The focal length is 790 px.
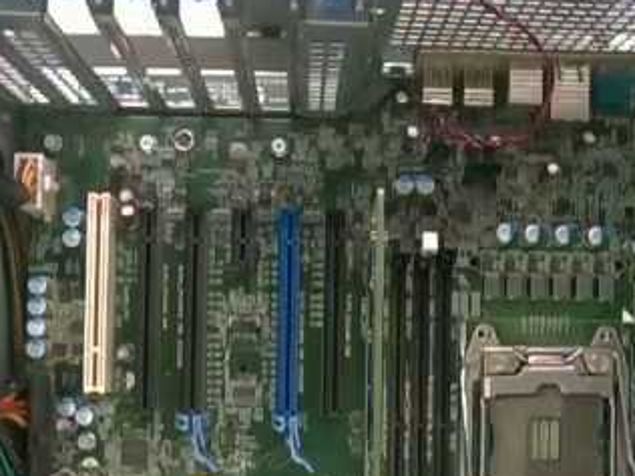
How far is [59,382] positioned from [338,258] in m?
0.133

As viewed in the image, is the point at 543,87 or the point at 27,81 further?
the point at 543,87

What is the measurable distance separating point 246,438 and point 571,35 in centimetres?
21.4

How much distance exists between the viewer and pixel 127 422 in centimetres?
34.4

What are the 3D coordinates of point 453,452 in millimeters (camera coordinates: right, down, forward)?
(61, 96, 344)

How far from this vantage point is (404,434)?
344 millimetres

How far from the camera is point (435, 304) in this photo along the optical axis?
13.82 inches

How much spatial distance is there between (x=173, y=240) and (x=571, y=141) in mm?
185

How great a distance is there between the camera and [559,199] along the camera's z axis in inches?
14.20

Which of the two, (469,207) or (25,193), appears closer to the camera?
(25,193)

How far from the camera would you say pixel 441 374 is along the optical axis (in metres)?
0.346

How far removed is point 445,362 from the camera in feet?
1.140

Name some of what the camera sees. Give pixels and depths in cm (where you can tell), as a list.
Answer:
- ram (380, 394)
- CPU socket (553, 440): 34.4 cm

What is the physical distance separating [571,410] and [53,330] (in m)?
0.232

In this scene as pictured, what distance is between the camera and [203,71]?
308mm

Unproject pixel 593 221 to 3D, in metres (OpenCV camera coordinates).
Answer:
(0.126, -0.007, 0.360)

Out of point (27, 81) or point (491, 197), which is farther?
point (491, 197)

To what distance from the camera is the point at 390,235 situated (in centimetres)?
35.5
